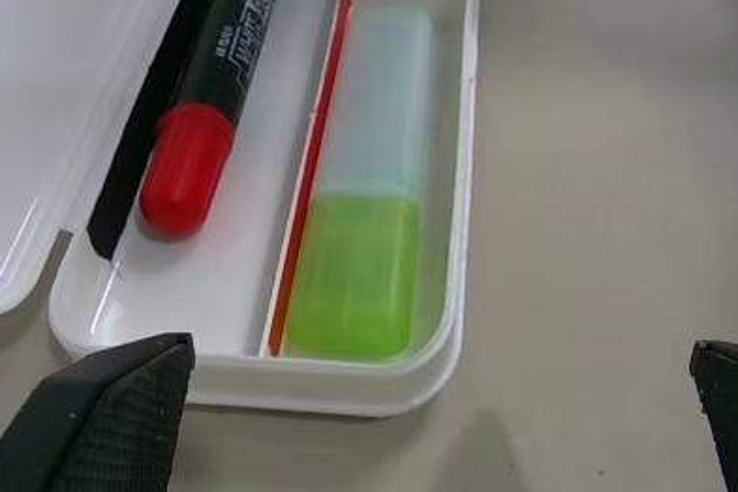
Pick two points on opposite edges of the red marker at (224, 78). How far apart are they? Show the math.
True size: about 1.6 cm
Edges: (186, 65), (248, 86)
Apparent size = sqrt((248 - 186)^2 + (86 - 65)^2) = 65 px
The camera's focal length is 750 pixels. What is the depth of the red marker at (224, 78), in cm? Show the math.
Distance = focal length * true size / apparent size = 750 * 1.6 / 65 = 18.5 cm
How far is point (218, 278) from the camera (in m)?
0.176
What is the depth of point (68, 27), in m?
0.173
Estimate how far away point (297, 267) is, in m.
0.165
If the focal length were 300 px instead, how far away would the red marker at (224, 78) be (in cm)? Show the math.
Distance = focal length * true size / apparent size = 300 * 1.6 / 65 = 7.4 cm
